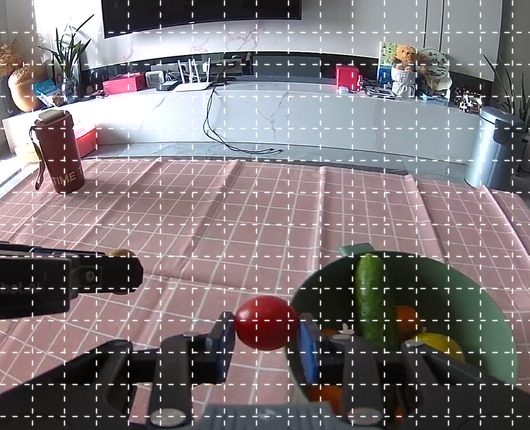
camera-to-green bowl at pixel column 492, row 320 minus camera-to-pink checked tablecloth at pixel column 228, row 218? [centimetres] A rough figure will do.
-27

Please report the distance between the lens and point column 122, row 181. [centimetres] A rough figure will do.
63

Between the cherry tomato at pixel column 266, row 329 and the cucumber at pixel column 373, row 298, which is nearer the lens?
cherry tomato

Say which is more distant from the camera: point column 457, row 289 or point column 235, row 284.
point column 235, row 284

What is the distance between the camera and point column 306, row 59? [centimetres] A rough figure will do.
184

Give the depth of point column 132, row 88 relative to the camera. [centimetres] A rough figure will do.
193

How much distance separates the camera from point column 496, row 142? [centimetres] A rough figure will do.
127

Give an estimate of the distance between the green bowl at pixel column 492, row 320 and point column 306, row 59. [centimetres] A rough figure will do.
190

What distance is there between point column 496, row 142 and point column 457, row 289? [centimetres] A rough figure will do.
141

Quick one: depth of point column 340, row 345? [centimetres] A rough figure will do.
9

